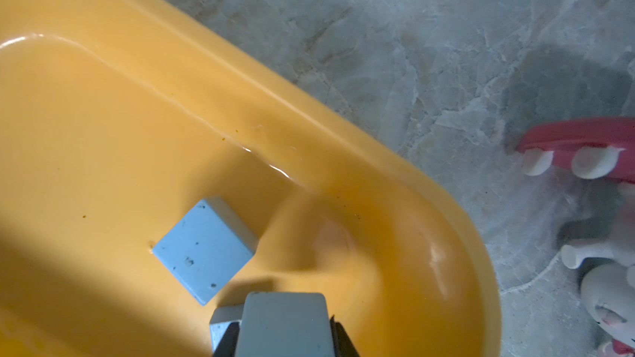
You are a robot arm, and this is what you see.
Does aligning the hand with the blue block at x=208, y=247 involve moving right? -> nope
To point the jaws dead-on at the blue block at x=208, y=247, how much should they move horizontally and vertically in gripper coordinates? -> left 0.029 m / up 0.026 m
